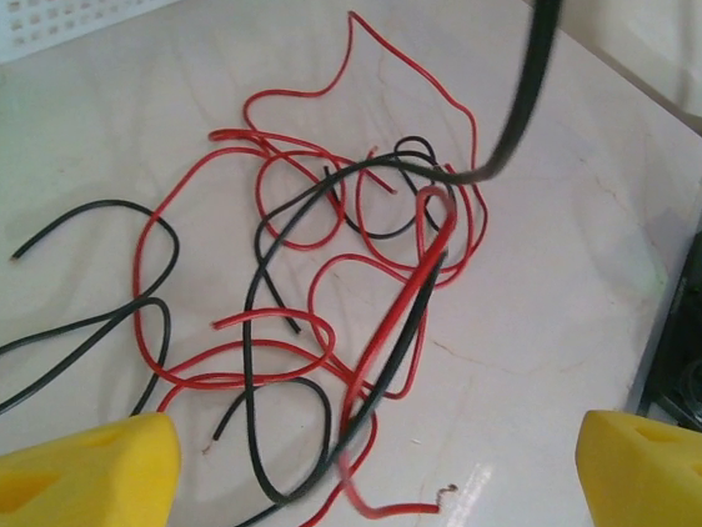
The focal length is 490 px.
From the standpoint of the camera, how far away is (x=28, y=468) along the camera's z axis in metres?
0.074

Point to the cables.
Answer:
[345, 295]

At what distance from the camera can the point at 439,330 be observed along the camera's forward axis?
299mm

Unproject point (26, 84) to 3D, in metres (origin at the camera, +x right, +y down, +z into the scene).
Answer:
(-0.194, -0.107, 0.296)

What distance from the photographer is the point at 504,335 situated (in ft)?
1.020

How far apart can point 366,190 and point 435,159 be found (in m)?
0.070

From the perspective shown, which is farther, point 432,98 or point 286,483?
point 432,98

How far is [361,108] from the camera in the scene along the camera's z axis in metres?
0.375

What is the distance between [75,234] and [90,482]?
0.224 meters

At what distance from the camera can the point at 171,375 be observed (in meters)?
0.233

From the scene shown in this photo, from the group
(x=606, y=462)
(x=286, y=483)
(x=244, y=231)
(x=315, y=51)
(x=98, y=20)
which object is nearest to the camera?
(x=606, y=462)

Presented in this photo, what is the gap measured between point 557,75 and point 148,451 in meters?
0.523

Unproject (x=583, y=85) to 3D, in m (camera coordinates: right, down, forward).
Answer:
(0.242, -0.185, 0.496)

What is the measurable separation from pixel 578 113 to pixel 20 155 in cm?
45.7

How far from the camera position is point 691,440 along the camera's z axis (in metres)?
0.074

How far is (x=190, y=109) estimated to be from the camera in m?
0.324

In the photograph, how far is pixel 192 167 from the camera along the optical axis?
0.300 metres
